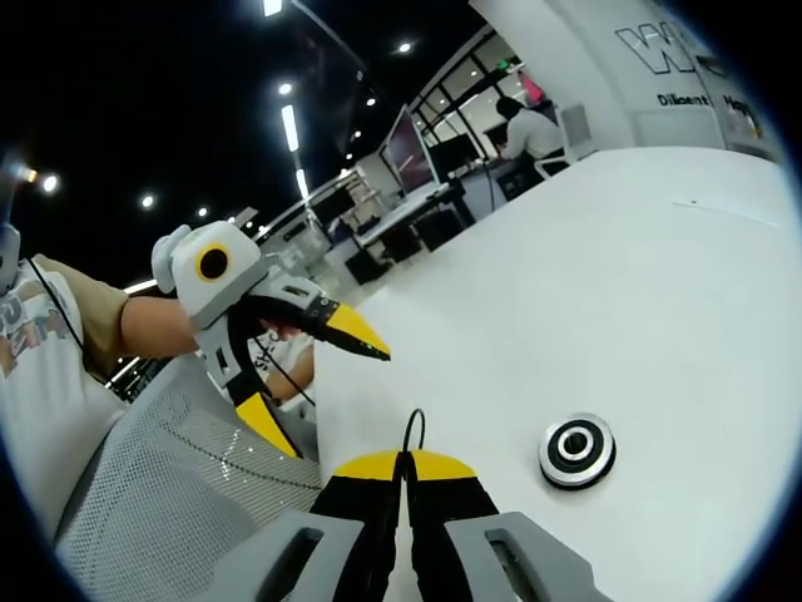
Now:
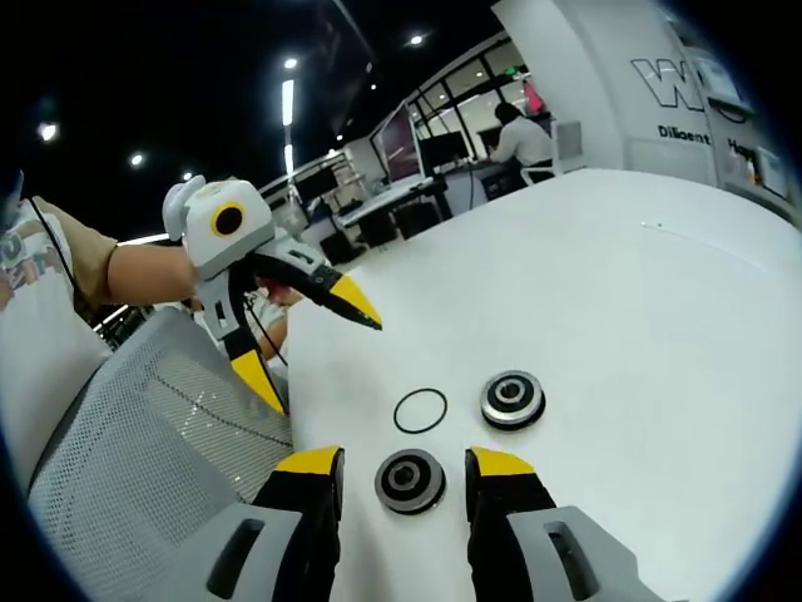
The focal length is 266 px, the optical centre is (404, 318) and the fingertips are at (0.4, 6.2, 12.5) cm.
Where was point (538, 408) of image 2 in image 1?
[608, 460]
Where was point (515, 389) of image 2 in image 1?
[582, 440]
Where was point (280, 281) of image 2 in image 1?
[277, 320]
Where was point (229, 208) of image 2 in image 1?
[212, 251]
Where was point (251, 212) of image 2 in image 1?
[236, 252]
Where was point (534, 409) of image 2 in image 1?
[604, 463]
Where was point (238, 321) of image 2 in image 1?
[241, 366]
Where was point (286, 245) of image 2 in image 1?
[280, 281]
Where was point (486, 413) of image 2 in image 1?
[545, 471]
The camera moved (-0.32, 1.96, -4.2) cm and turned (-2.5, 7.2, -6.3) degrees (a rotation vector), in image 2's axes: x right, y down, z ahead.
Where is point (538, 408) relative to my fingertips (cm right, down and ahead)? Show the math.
Match in image 1: (608, 460)
Lens distortion: too large to triangulate
Estimated depth ≈ 14.5 cm
Right of the camera ≈ 8.4 cm
Down from the camera ≈ 5.6 cm
Offset = (right, down, depth) − fingertips = (8.4, 5.6, 14.5) − (0.4, 6.2, 12.5) = (8.0, -0.6, 2.0) cm
Between the fingers? no
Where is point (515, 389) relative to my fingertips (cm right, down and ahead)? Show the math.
Match in image 1: (582, 440)
Lens distortion: too large to triangulate
Estimated depth ≈ 15.9 cm
Right of the camera ≈ 7.3 cm
Down from the camera ≈ 4.6 cm
Offset = (right, down, depth) − fingertips = (7.3, 4.6, 15.9) − (0.4, 6.2, 12.5) = (6.9, -1.6, 3.4) cm
Between the fingers? no
